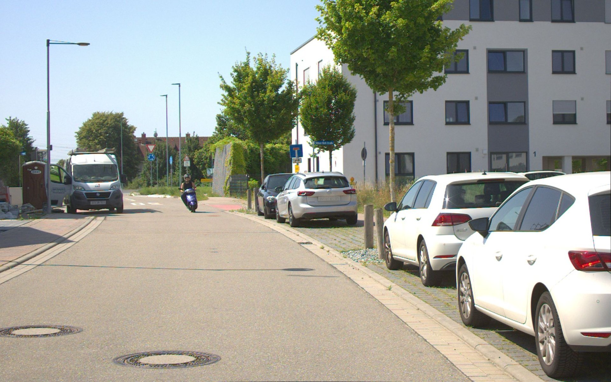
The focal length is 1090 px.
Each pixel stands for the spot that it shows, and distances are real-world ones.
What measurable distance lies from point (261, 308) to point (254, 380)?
4.25 m

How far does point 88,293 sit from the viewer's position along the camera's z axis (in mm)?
13655

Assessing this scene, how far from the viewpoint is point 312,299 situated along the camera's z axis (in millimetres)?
13125

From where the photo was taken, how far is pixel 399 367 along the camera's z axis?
8.59 metres

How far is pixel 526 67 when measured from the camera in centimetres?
6343

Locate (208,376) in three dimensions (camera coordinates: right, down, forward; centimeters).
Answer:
(-71, 141, 819)

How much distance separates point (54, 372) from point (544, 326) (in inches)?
145

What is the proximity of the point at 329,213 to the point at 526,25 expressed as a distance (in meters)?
35.6

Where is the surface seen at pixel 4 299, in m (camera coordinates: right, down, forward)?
(-3.55, 1.33, 12.97)

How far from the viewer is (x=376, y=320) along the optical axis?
11.3 metres

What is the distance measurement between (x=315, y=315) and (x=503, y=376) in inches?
142

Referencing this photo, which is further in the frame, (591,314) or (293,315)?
(293,315)

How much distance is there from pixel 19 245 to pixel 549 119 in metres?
44.4

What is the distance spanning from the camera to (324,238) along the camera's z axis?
2487 centimetres

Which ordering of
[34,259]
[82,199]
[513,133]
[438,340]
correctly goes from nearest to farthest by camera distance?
1. [438,340]
2. [34,259]
3. [82,199]
4. [513,133]

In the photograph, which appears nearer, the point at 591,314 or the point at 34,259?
the point at 591,314

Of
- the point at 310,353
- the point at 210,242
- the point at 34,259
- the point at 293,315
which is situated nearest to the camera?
the point at 310,353

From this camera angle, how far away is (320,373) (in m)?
8.29

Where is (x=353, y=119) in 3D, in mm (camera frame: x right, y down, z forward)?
(2278, -3067, 49818)

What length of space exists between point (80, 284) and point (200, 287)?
1697 mm

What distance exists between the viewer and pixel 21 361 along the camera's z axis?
881 centimetres

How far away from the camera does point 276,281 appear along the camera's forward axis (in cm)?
1528

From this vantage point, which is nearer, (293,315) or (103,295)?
(293,315)
